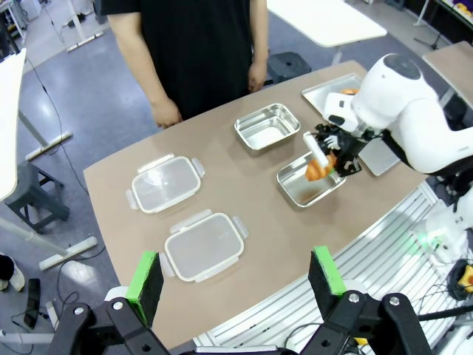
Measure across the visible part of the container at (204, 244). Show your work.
Physical span ≈ 16.6 cm
Edge pixels: (188, 218), (217, 273)
Span in pixels = √((217 - 188)² + (273 - 218)²) = 62 px
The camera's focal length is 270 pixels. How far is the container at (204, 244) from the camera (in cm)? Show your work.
Depth = focal length · physical span / span in pixels = 270 · 16.6 / 62 = 72.3 cm
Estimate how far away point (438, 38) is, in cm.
297.9
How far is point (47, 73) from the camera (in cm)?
232.5
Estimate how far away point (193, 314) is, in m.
0.593
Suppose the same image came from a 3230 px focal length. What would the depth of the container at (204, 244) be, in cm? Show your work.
Depth = focal length · physical span / span in pixels = 3230 · 16.6 / 62 = 864.8 cm
